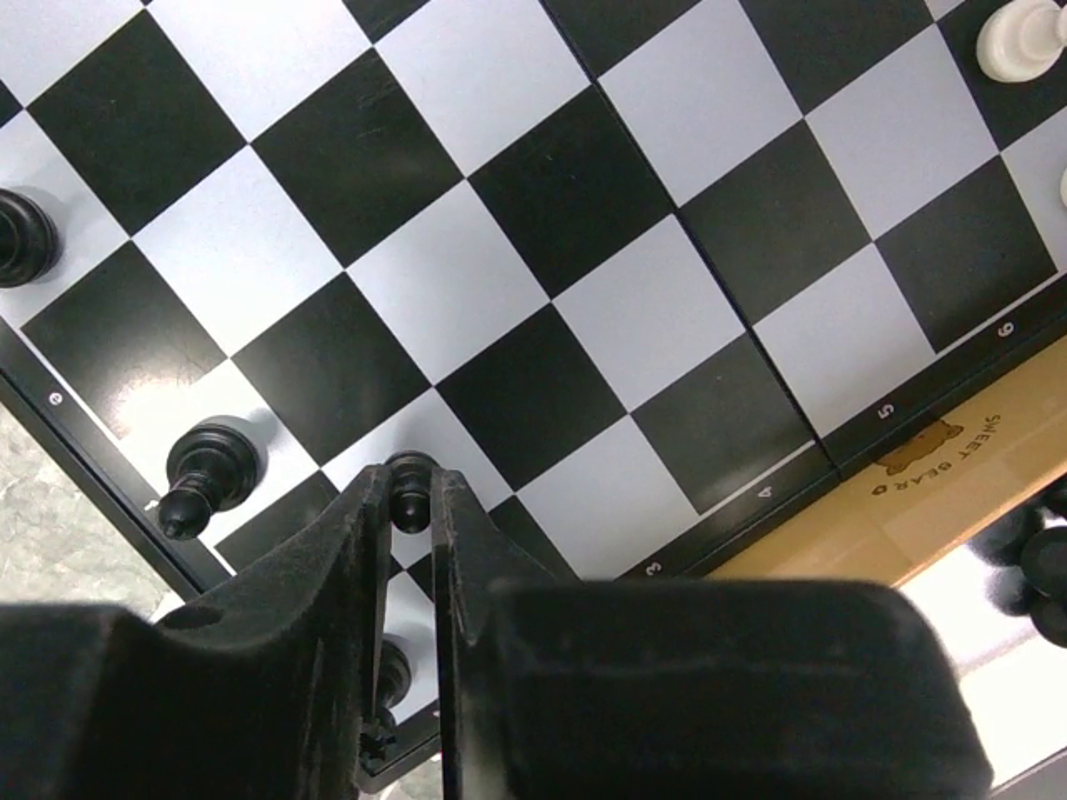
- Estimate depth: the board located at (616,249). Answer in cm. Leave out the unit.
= 15.5
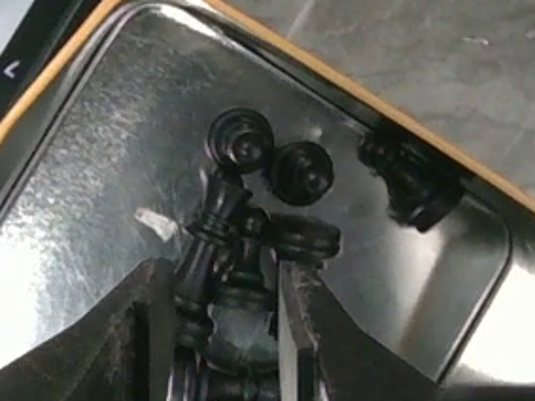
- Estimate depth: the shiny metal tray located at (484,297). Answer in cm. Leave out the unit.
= 20.9
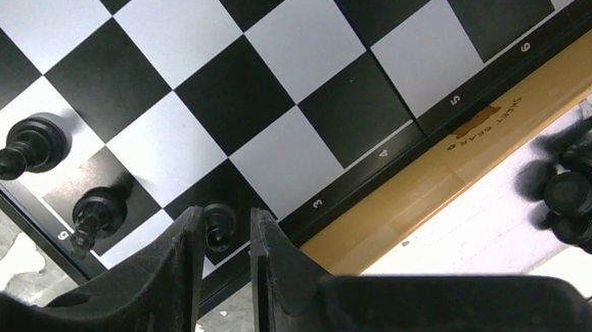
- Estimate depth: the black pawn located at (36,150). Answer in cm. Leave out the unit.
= 14.5
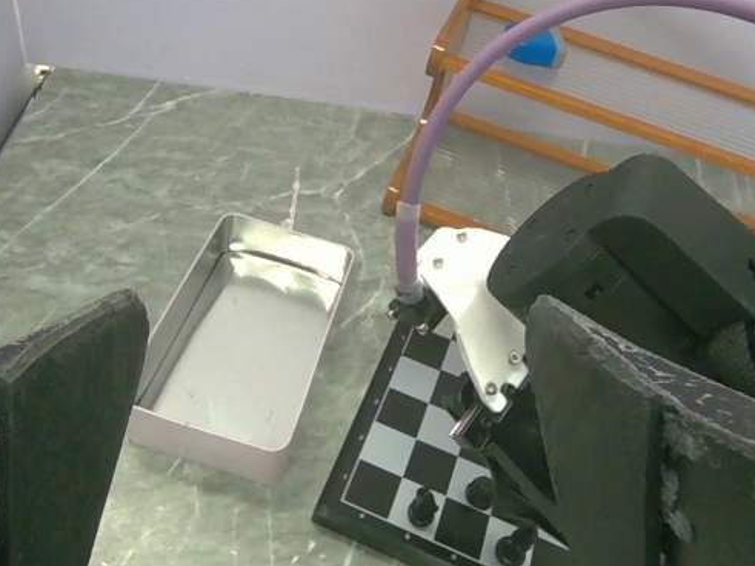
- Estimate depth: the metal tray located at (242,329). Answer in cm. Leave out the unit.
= 53.4
